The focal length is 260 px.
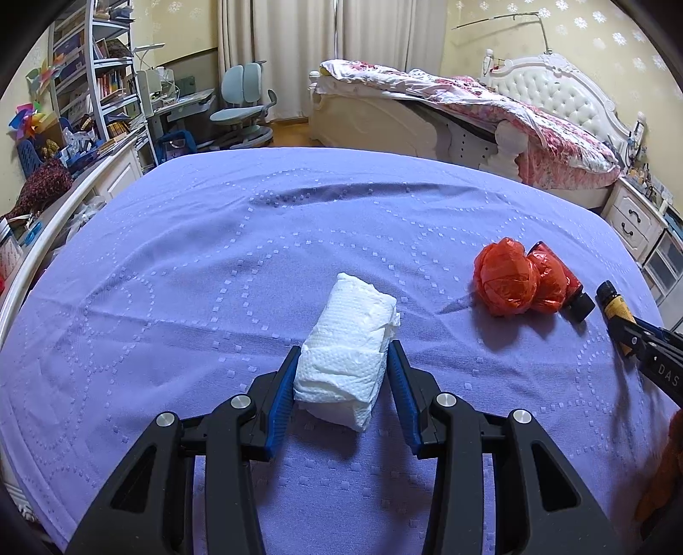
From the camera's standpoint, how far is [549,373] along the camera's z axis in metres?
0.12

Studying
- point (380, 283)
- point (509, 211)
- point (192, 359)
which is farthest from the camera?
point (509, 211)

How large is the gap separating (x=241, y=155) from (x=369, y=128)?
1091mm

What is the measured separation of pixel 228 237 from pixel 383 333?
0.15m

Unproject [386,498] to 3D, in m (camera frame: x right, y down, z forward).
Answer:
(0.019, 0.090, 0.084)

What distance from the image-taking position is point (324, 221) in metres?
0.20

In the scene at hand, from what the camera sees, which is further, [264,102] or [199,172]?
[264,102]

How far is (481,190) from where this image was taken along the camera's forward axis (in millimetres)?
250

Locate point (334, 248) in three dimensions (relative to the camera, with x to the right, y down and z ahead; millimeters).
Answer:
(-6, -27, 182)

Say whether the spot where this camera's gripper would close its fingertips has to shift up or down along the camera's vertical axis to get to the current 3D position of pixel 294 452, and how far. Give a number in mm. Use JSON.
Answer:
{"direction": "down", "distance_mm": 38}

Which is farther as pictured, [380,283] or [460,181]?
[460,181]

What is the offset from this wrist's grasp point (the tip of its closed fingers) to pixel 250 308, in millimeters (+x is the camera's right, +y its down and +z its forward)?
(-54, -22, 16)

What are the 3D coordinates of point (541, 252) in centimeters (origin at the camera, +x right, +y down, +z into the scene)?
(13.5, -2.4, 14.0)

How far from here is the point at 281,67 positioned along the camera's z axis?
181.2 cm

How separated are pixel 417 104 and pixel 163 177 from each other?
863 mm

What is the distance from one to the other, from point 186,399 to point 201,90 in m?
2.82

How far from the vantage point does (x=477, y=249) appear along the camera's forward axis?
18.7 cm

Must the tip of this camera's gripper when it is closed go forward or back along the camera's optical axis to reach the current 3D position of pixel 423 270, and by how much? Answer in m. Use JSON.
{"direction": "forward", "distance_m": 0.040}

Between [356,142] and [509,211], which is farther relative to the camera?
[356,142]

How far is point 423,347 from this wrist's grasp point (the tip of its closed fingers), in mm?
43

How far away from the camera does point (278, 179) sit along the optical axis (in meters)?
0.25

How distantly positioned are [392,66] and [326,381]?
10.548ft

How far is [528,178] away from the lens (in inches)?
23.68

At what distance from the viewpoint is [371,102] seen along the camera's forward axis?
1.02 m

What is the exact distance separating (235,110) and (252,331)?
2.27 metres

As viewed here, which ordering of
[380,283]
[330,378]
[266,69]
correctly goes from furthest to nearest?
[266,69]
[380,283]
[330,378]

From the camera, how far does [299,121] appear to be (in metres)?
2.34
